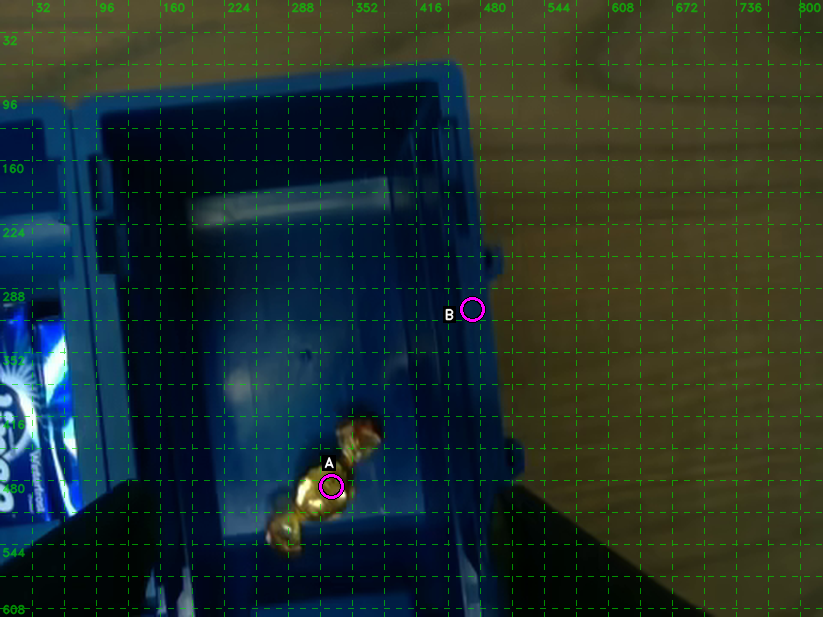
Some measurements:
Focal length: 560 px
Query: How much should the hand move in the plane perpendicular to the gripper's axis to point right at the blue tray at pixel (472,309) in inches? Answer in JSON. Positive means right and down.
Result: {"right_in": 1.4, "down_in": -0.3}
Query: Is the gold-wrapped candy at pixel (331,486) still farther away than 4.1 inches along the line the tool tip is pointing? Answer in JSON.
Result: {"answer": false}
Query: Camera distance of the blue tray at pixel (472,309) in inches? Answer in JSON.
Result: {"answer_in": 5.6}
